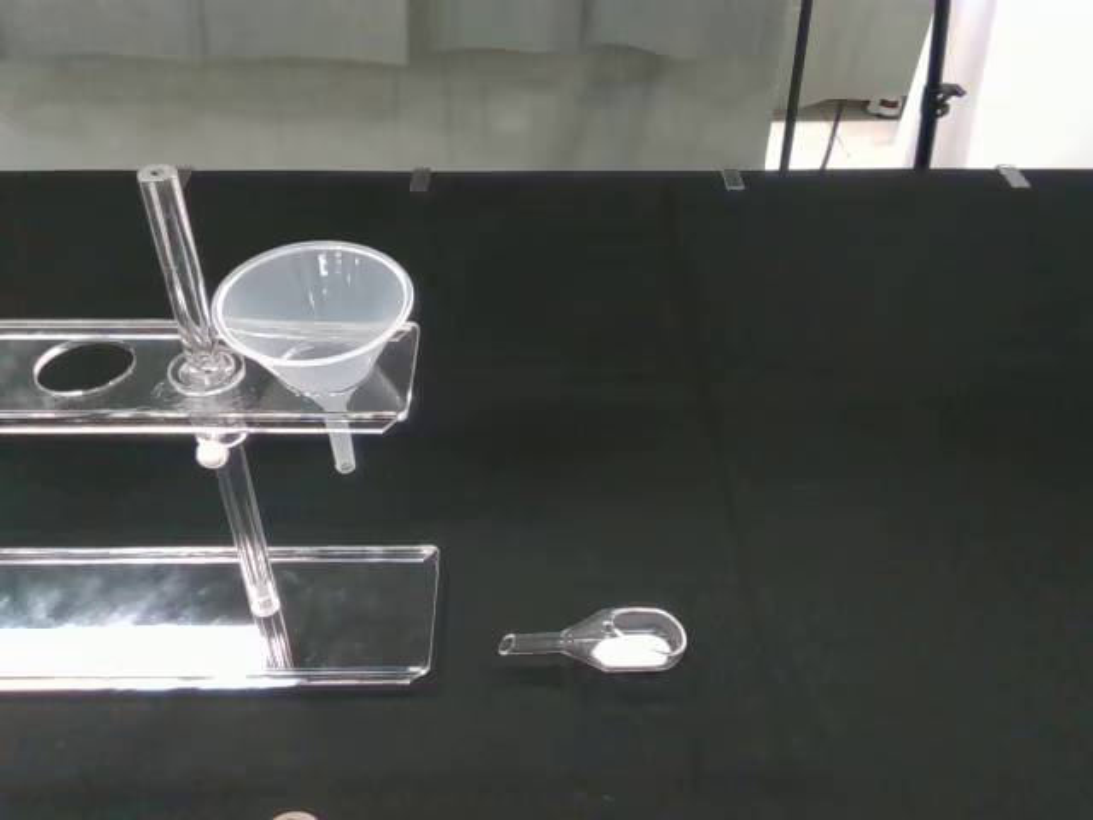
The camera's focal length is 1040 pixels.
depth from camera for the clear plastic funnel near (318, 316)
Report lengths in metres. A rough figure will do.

0.51 metres

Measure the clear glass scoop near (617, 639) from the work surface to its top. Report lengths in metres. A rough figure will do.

0.02 metres

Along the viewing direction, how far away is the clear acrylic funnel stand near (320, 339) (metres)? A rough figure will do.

0.51 metres

